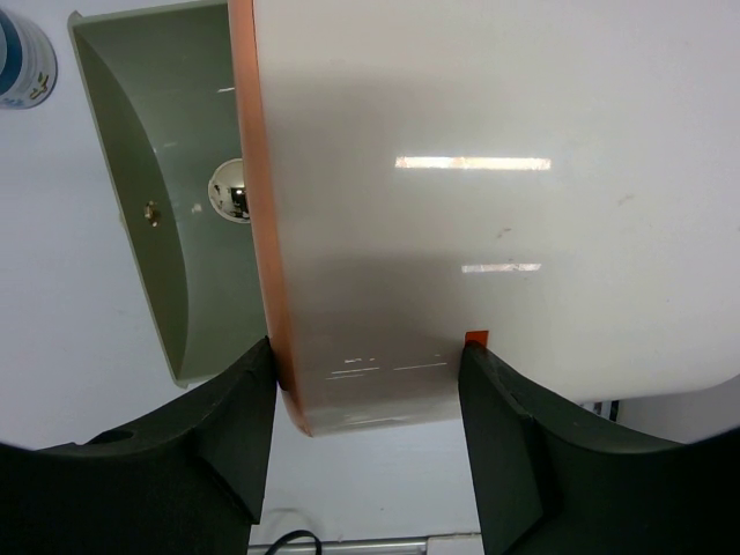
Query: Would the tool's pointing direction hit within 3 cm of the cream drum container at (463,208)?
Result: nope
Query: Advance the TCP 2 cm along its approach direction: would it remain short of the cream drum container at (463,208)?
Result: nope
